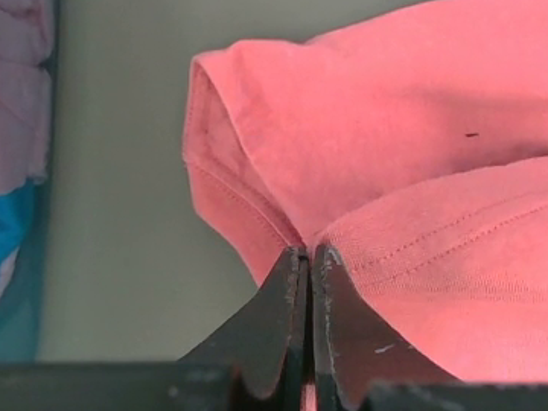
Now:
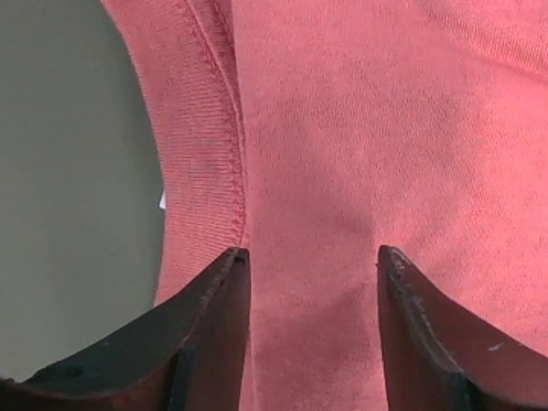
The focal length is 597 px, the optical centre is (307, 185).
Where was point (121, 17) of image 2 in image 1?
[232, 239]
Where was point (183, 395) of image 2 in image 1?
on the gripper
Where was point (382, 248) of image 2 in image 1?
on the gripper
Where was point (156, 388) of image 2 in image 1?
on the gripper
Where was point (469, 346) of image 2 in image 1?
on the gripper
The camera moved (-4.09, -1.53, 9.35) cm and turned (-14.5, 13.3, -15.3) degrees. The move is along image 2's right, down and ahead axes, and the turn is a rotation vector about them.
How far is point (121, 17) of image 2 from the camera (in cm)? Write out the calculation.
In image 1: (232, 239)
Lens distortion: small
Corrected for the turn = (232, 239) rotated by (14.5, -13.3, 15.3) degrees = (91, 44)
Disparity in x = 91 - 121 = -30 px
Pixels from centre = 91 - 307 = -216 px
Depth = (focal length * move right - pixels from centre * move ahead) / disparity = (597 * (-4.09) - (-216) * 9.35) / (-30) = (-2441.73 - (-2019.6)) / (-30) = -422.13 / (-30) = 14.1 cm
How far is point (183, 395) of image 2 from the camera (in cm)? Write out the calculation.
In image 1: it moves with the camera, so can't triangulate
Depth by eye: about 7.6 cm
